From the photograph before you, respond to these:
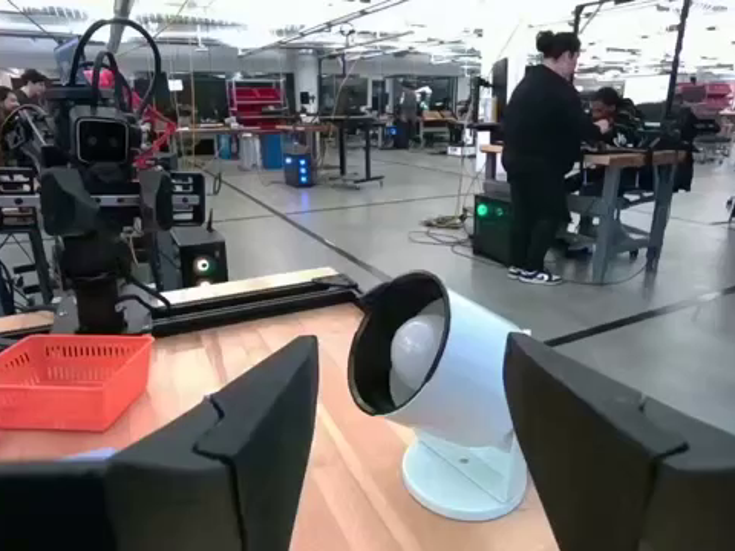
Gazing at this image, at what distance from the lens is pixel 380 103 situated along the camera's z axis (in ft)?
19.99

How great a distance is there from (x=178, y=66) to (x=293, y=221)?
2.22 meters

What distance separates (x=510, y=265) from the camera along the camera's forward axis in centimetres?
361.0

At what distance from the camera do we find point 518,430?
9.8 centimetres

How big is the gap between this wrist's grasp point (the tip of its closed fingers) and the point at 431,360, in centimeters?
24.5

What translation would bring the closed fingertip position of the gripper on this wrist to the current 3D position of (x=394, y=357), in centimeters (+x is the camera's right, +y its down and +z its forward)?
(1.0, 4.5, 27.4)

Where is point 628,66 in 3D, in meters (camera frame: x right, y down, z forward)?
(2.577, -2.063, 4.849)

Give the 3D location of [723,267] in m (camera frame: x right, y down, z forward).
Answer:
(2.583, -0.061, 3.569)

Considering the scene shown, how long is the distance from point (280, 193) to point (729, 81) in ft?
16.27

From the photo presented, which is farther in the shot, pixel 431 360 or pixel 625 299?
pixel 625 299

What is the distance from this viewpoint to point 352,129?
6.17 meters

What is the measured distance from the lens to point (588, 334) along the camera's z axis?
2.61 metres

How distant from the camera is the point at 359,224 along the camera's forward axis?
4.92m

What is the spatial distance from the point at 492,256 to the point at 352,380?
3.57 m

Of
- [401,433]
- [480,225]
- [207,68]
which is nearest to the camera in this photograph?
[401,433]

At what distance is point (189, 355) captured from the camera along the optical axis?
644mm

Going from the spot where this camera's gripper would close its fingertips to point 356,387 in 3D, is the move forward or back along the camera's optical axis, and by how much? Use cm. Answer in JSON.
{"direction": "forward", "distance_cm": 26.3}

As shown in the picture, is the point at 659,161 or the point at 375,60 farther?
the point at 375,60

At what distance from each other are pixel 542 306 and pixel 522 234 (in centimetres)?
67.3

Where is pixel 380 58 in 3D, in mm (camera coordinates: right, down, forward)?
(158, -2612, 5965)

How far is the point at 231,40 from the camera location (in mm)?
5499

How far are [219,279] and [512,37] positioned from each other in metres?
3.92

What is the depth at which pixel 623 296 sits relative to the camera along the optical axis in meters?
3.11

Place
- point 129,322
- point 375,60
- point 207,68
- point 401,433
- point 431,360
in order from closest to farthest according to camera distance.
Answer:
point 431,360 → point 401,433 → point 129,322 → point 207,68 → point 375,60

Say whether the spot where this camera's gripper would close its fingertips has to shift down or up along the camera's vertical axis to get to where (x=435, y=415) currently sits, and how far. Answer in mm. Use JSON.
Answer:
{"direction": "down", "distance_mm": 76}

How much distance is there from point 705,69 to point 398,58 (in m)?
3.25
